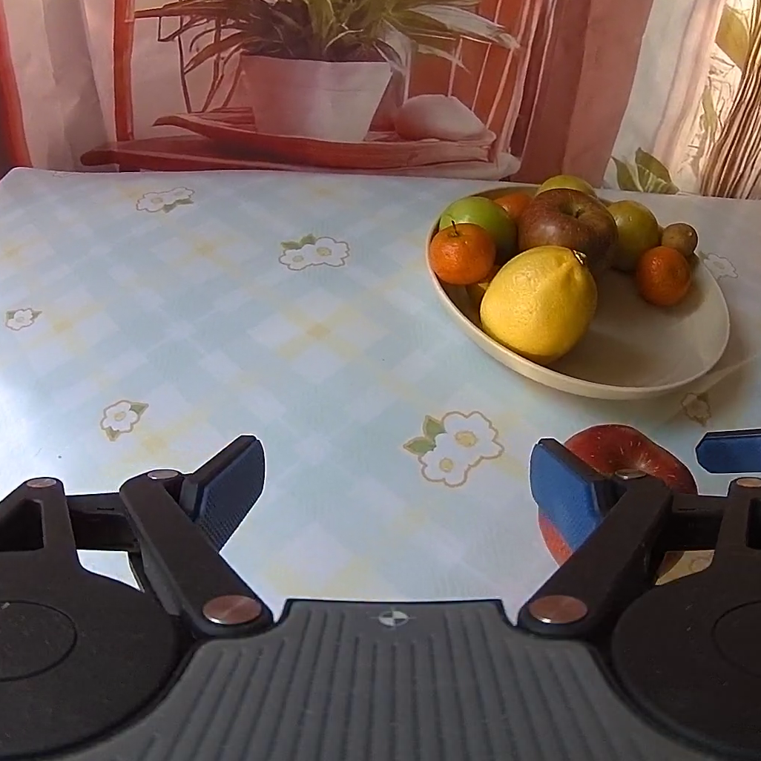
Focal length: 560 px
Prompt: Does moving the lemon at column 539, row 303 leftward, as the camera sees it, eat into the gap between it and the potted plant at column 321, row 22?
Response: Yes

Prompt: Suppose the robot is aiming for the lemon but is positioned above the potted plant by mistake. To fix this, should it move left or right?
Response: Right

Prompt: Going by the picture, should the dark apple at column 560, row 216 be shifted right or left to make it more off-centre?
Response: Right

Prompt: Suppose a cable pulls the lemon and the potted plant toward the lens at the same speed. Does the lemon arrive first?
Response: Yes

